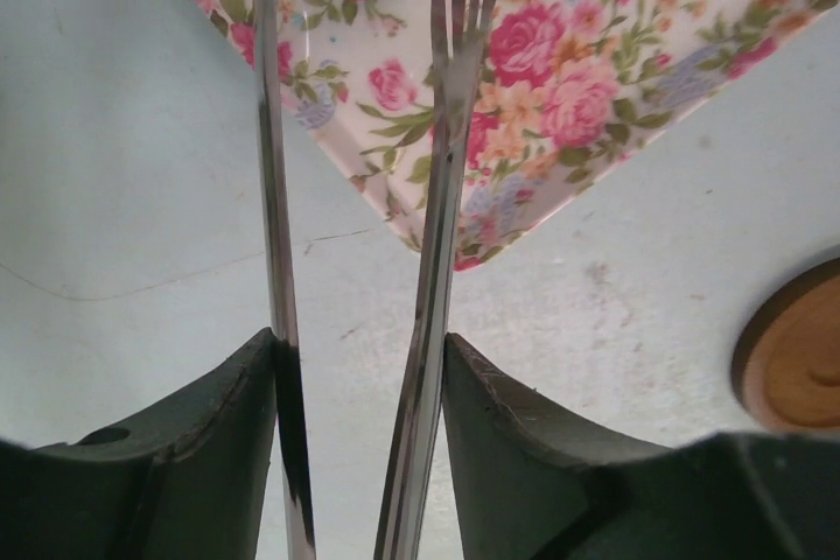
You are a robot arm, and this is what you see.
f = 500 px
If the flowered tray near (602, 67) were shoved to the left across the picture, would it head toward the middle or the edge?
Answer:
The middle.
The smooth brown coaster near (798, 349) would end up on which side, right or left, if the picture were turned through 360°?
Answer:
Right.
